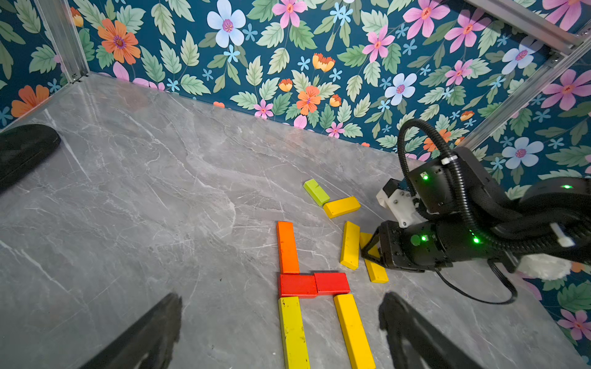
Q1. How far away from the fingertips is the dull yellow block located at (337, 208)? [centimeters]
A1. 37.2 cm

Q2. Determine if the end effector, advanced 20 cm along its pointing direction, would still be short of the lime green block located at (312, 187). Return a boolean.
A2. true

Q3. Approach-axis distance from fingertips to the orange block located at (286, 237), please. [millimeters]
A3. 225 mm

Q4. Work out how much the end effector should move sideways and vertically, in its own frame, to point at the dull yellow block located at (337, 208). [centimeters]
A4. right by 11.3 cm, then down by 15.7 cm

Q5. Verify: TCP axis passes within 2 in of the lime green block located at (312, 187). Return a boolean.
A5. false

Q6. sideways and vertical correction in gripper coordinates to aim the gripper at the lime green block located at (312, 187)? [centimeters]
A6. right by 6.2 cm, then down by 12.7 cm

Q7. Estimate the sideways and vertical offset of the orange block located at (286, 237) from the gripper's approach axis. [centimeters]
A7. right by 0.1 cm, then down by 15.4 cm

